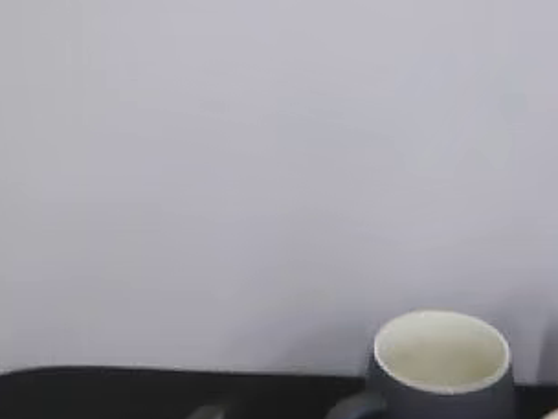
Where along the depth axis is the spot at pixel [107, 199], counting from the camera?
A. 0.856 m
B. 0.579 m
B. 0.579 m
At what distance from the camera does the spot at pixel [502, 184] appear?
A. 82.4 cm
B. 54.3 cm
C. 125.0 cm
B. 54.3 cm
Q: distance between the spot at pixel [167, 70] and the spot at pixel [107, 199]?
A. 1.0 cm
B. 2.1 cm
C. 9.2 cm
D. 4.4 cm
C. 9.2 cm
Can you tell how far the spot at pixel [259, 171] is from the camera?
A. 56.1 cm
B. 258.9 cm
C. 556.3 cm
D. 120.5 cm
A. 56.1 cm
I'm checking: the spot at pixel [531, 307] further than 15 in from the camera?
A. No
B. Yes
B. Yes
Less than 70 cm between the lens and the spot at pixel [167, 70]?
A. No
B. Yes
B. Yes
